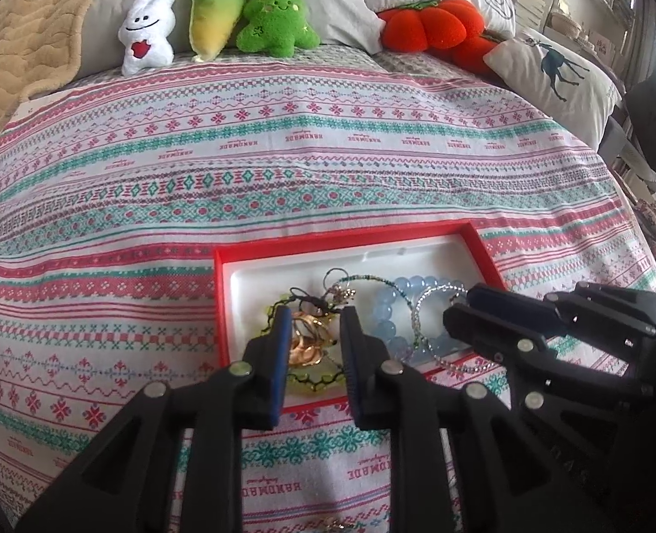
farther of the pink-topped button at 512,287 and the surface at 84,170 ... Not in view
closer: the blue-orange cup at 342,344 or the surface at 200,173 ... Can't see any blue-orange cup
